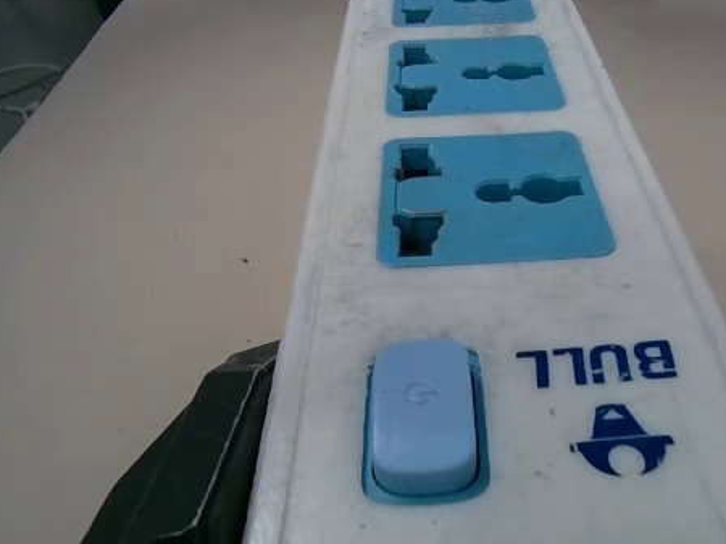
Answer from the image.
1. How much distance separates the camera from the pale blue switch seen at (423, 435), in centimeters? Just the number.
6.2
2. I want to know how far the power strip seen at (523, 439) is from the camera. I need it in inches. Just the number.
2.6
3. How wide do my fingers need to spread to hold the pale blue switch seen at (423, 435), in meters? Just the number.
0.010
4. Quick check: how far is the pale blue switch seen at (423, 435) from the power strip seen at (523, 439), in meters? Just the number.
0.011
